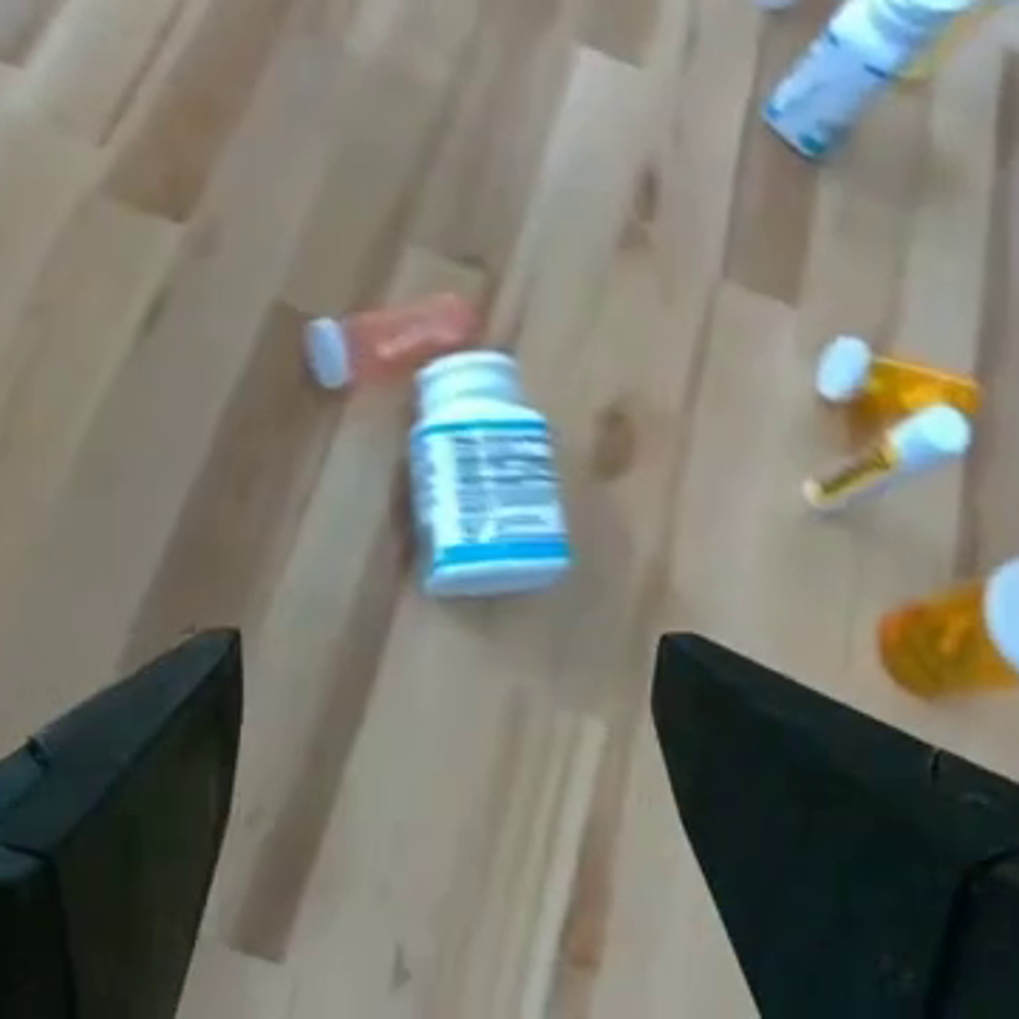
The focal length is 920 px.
Question: Determine whether the white-capped medicine bottle at <479, 440> is narrower than 4 cm. Write 1 for yes and 0 for no.
Answer: 0

Question: Report the longest visible dimension of the white-capped medicine bottle at <479, 440>. (Unit: centimetres)
Answer: The physical length of the white-capped medicine bottle at <479, 440> comes to roughly 8.8 cm.

Question: Let me check the distance from the small white-capped bottle at <927, 440> to the white-capped medicine bottle at <479, 440>. (Unit: centimetres)
Answer: The distance from the small white-capped bottle at <927, 440> to the white-capped medicine bottle at <479, 440> is 15.7 cm.

